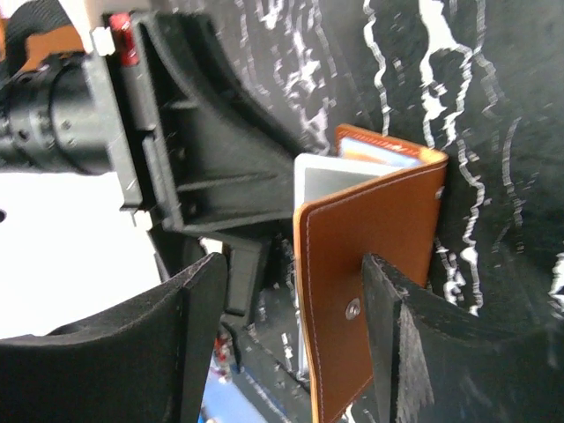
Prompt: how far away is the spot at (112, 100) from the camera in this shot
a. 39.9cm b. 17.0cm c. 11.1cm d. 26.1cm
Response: b

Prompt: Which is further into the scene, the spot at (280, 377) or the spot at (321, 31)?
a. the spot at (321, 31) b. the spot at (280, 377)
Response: b

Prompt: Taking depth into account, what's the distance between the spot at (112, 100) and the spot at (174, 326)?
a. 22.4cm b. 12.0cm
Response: b

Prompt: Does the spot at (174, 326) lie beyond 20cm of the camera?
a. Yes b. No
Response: b

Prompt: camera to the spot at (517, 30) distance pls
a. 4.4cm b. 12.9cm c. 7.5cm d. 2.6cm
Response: b

